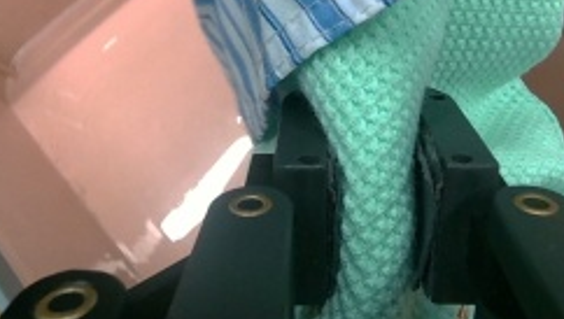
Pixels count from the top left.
[request] What is the Euclidean distance between the point at (x=364, y=222) and the green waffle-weave cloth seen at (x=383, y=194) in mm?
[reply] 6 millimeters
[request] Not the pixel distance, the real one: how far is the point at (x=390, y=91) from the point at (x=143, y=315) in mm?
[reply] roughly 52 millimeters
[request] I'd like the distance from the camera to the green waffle-weave cloth seen at (x=383, y=194). (in mm)
[reply] I'd say 85 millimeters.
[request] How far is the point at (x=143, y=315) from me, looking through this camera in mm?
[reply] Approximately 71 millimeters.
[request] Is the point at (x=66, y=273) set back farther from the camera than the point at (x=236, y=159)?
[reply] no
[request] Which is nearer in depth, the point at (x=364, y=222) or the point at (x=131, y=103)?
[reply] The point at (x=364, y=222) is nearer the lens.
[request] What distance is there between the point at (x=131, y=103) and the point at (x=66, y=273) in mm?
[reply] Roughly 211 millimeters in a straight line.
